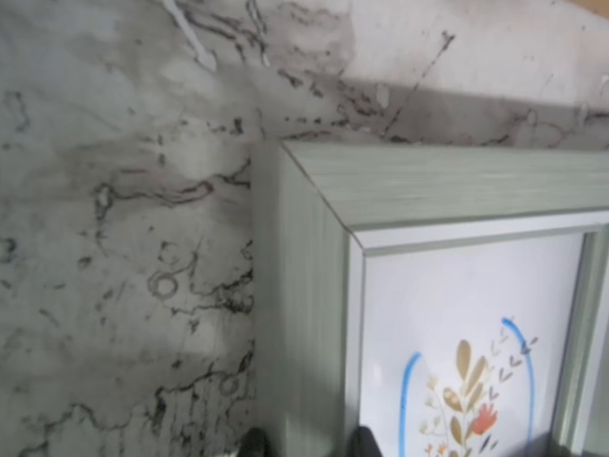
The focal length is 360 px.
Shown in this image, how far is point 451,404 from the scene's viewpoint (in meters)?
0.11

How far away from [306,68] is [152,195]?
1.69 inches

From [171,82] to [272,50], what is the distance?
0.02 meters

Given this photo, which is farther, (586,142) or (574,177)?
(586,142)

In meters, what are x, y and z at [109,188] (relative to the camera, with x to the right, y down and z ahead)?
(-0.039, -0.007, 0.071)

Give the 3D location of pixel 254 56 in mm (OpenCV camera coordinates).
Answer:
(-11, -34, 78)

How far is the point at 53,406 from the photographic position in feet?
0.24

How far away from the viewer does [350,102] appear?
89 millimetres

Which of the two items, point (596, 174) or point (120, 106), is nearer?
point (120, 106)

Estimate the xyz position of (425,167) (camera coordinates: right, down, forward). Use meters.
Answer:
(0.026, -0.012, 0.079)

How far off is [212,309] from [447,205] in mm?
59

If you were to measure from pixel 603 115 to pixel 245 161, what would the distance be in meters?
0.13

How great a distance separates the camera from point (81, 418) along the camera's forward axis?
7.7 centimetres

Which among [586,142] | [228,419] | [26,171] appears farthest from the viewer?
[586,142]

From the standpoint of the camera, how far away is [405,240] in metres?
0.08

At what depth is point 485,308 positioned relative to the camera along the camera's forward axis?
113 millimetres

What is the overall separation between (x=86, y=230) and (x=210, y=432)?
5.5 centimetres

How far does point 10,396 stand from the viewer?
0.07m

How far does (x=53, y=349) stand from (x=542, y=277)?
0.457ft

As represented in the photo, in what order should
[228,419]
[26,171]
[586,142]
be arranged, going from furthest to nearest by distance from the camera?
[586,142]
[228,419]
[26,171]

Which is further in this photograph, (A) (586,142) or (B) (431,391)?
(A) (586,142)

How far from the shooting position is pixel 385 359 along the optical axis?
0.326 ft

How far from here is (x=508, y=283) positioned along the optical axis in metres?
0.12
